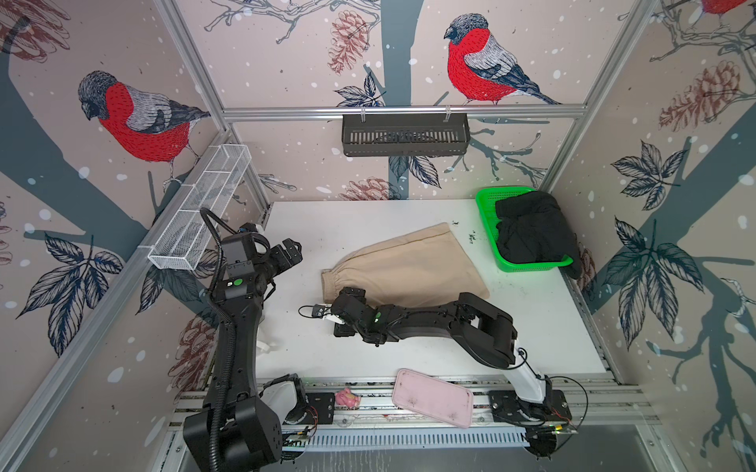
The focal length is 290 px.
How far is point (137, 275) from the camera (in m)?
0.601
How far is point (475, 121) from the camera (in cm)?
100.0
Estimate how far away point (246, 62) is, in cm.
84.6
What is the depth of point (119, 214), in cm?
62.1
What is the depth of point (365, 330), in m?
0.683
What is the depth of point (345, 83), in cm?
90.2
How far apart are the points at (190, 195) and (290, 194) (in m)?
0.481
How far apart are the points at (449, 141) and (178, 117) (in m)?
0.792
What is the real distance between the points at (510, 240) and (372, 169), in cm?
58.7
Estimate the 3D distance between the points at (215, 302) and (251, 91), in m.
0.704
